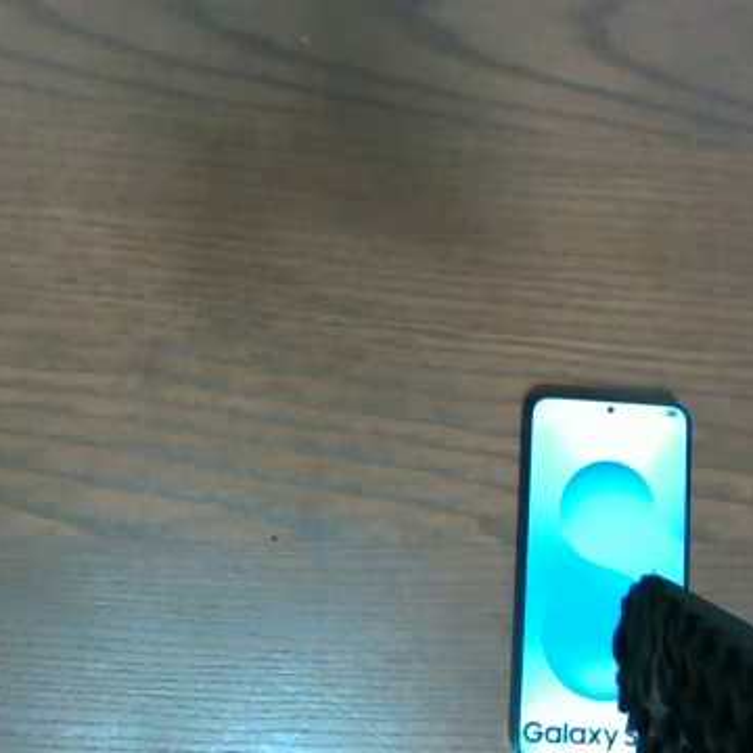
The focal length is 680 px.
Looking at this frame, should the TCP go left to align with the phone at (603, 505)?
no
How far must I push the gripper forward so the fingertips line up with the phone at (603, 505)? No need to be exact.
17 cm
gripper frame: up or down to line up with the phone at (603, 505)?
down
